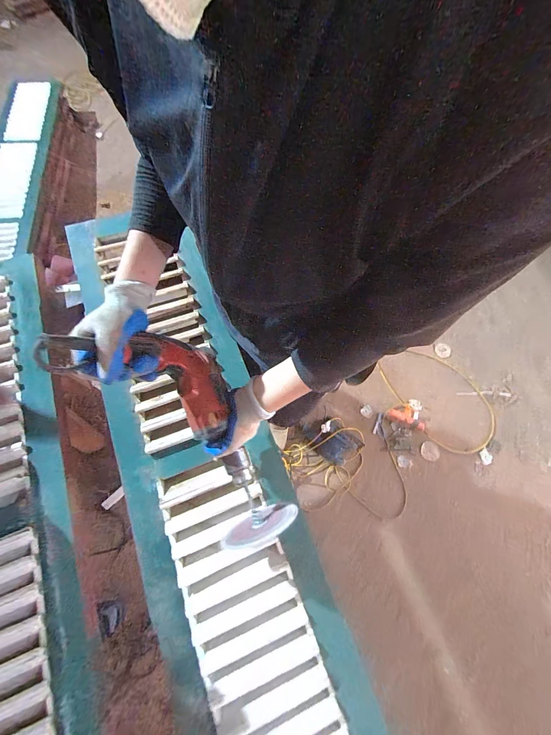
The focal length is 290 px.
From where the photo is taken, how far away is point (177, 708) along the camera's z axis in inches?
16.75

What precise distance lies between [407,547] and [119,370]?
131.0 centimetres

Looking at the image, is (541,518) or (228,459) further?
(541,518)

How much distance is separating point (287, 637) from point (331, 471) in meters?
0.82

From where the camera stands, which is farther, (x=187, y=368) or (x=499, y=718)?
(x=499, y=718)

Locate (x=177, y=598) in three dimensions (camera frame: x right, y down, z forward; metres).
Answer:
(-0.158, 0.373, 0.470)

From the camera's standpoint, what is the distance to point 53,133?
169.7 cm

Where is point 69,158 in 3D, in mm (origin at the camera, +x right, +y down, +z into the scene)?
(-1202, -1218, 1693)

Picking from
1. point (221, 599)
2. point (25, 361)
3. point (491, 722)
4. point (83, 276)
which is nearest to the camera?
point (221, 599)

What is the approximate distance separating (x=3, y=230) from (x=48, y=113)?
96.4 cm

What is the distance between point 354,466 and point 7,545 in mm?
1122

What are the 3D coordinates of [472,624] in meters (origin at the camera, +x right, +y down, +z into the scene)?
(0.735, 0.955, 1.083)

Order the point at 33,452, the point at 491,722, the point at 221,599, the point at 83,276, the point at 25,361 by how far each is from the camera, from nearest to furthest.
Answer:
the point at 221,599 → the point at 33,452 → the point at 25,361 → the point at 83,276 → the point at 491,722

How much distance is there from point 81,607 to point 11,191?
196.0cm

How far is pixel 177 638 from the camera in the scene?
45.4cm

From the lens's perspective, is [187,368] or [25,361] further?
[25,361]

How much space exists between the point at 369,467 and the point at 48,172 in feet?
7.33

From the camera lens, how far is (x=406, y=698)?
3.146 ft

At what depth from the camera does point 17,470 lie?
0.52 metres

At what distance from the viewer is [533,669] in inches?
41.50

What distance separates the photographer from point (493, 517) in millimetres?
1242

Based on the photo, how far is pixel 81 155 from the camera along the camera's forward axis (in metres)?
1.77

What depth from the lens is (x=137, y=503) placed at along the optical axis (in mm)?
508
